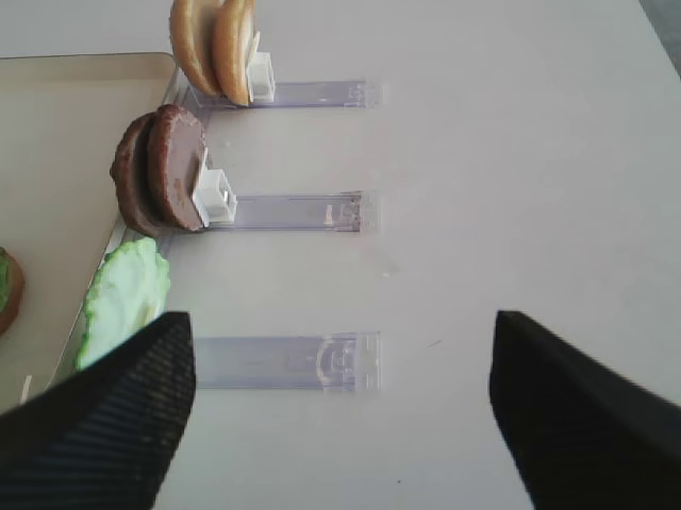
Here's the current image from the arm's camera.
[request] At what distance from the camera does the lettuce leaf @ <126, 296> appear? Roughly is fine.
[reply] Maybe 283 mm.
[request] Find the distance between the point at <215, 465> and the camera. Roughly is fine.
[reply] Estimated at 305 mm.
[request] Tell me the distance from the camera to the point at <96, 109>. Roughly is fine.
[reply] The point at <96, 109> sits about 509 mm away.
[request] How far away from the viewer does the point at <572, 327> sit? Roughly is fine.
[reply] The point at <572, 327> sits about 342 mm away.
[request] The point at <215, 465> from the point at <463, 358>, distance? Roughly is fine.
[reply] I'd say 164 mm.
